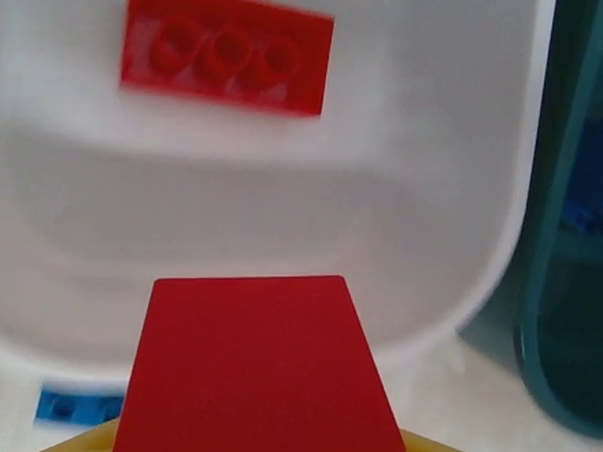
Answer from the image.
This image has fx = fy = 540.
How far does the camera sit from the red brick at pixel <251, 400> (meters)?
0.065
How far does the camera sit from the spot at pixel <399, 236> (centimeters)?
18.4
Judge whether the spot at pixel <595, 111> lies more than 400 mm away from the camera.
No
